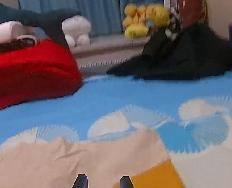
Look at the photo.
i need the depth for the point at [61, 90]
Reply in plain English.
I'd say 3.4 ft.
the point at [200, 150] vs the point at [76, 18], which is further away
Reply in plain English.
It would be the point at [76, 18].
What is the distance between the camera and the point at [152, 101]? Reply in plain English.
Approximately 2.7 ft.
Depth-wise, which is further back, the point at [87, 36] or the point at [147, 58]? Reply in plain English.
The point at [87, 36] is more distant.
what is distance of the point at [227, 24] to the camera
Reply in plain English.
The depth is 5.0 ft.
